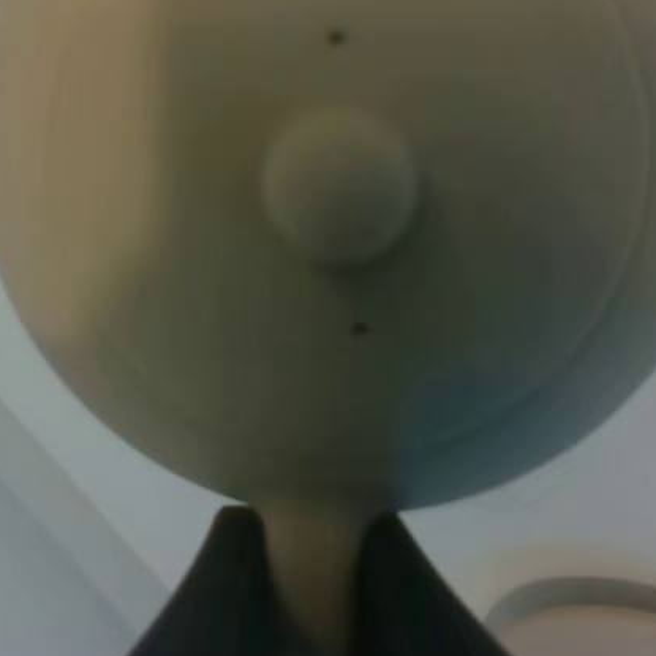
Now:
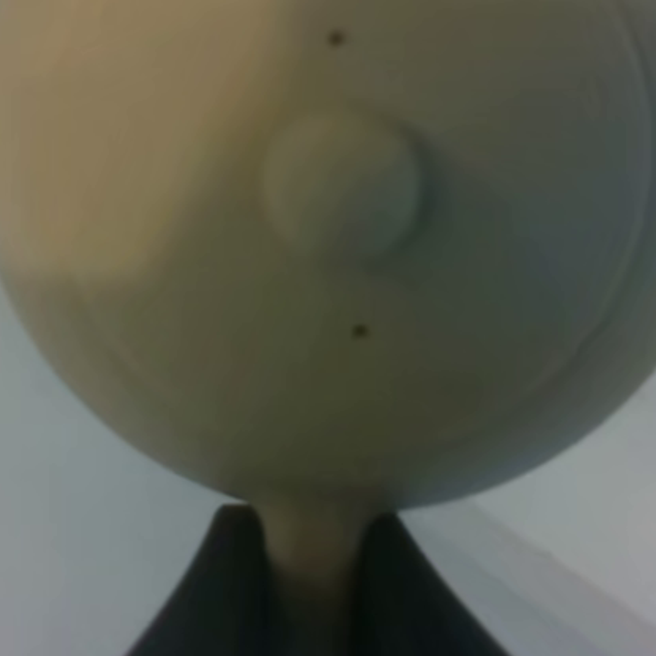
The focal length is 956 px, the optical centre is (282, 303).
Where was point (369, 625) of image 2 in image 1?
on the gripper
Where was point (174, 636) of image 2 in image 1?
on the gripper
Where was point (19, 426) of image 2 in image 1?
out of view
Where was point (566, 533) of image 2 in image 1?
hidden
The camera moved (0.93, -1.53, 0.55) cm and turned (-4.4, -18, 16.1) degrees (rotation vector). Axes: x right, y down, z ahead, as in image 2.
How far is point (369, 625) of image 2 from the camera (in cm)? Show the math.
Match in image 1: it moves with the camera, so can't triangulate
Depth ≈ 10.1 cm
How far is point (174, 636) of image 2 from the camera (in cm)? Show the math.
Match in image 1: it moves with the camera, so can't triangulate
Depth ≈ 9.0 cm
